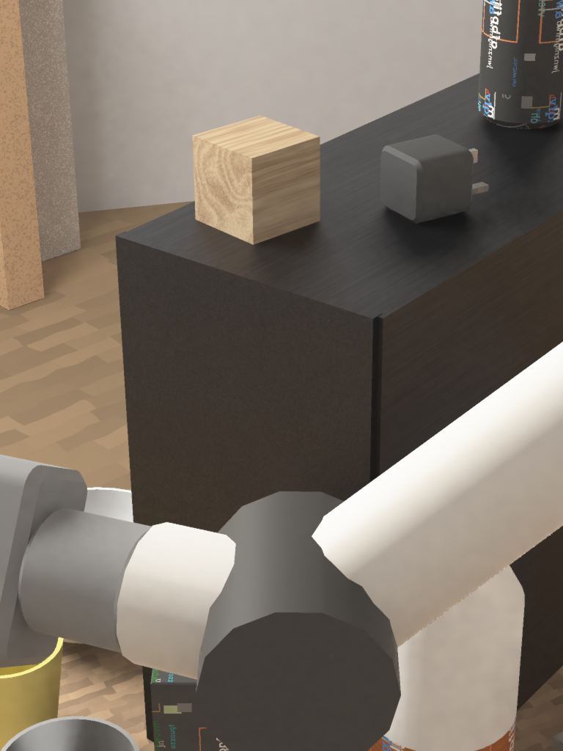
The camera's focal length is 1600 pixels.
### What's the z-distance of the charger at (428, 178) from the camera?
95.2 centimetres.

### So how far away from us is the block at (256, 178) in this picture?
92.5 centimetres.

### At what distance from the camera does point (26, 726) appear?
The camera is 108.7 centimetres from point (26, 726).

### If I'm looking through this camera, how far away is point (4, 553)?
Point (4, 553) sits about 69.1 centimetres away.

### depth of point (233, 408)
It's 94.7 centimetres away.

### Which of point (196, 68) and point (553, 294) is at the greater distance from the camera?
Point (196, 68) is the more distant one.

